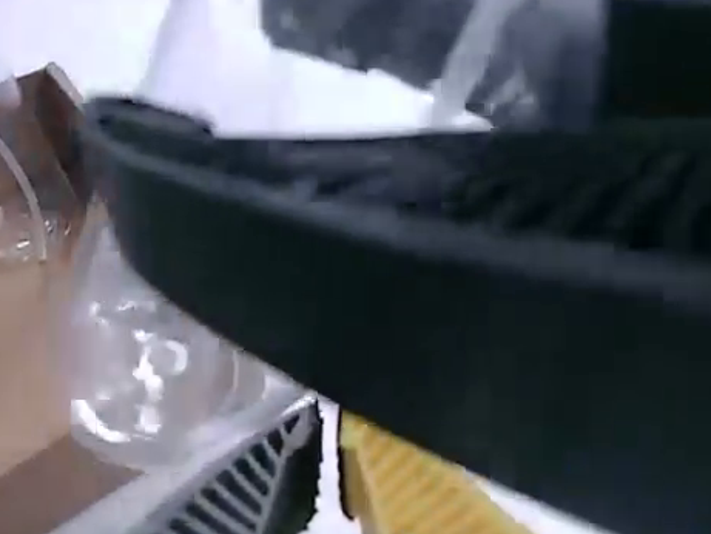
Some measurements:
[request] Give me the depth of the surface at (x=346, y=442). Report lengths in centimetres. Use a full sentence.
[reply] Along the camera's viewing axis, the surface at (x=346, y=442) is 12.1 cm out.
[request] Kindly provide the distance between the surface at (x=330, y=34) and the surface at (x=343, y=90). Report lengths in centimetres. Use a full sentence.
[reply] The surface at (x=330, y=34) and the surface at (x=343, y=90) are 26.0 cm apart.
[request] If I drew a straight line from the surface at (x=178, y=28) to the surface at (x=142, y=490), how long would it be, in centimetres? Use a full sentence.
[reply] Taking depth into account, the surface at (x=178, y=28) and the surface at (x=142, y=490) are 24.8 cm apart.
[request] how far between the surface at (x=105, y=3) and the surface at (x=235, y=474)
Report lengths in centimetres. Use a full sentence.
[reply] The surface at (x=105, y=3) and the surface at (x=235, y=474) sit about 35.3 cm from each other.
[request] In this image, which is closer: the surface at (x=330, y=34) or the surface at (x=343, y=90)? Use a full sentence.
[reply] Between the surface at (x=330, y=34) and the surface at (x=343, y=90), the one more in the foreground is the surface at (x=330, y=34).
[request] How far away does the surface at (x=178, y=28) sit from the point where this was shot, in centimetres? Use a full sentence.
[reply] From the viewpoint of this photo, the surface at (x=178, y=28) is 37.5 cm away.
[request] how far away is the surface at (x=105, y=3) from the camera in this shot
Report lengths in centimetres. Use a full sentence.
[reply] In this image, the depth of the surface at (x=105, y=3) is roughly 38.9 cm.
